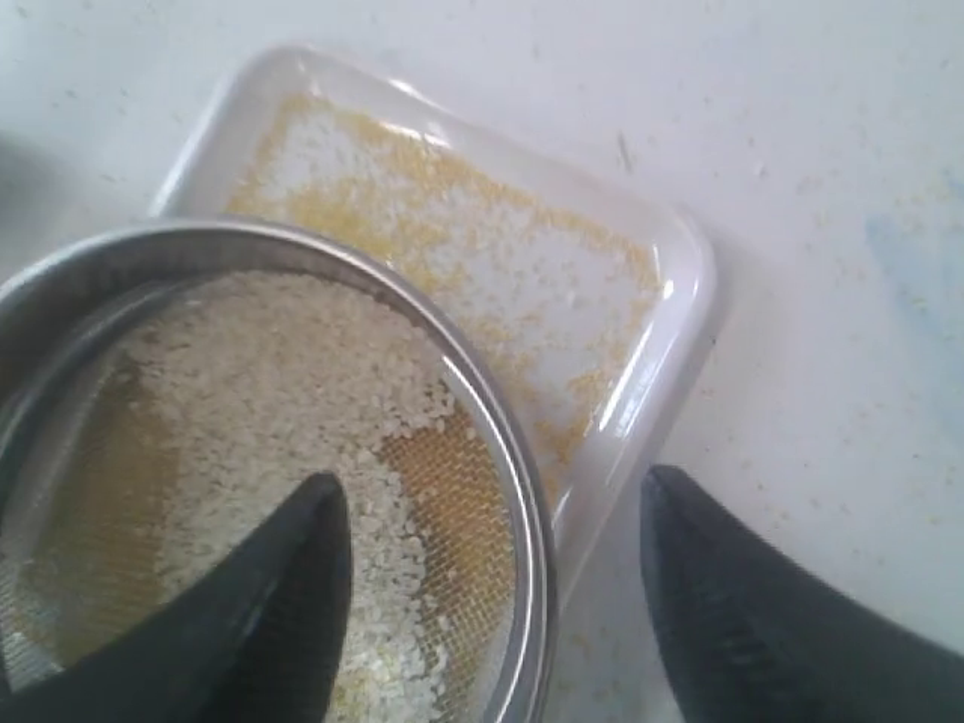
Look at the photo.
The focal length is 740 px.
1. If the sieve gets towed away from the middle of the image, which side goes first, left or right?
Left.
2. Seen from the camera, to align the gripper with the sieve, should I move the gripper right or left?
Left.
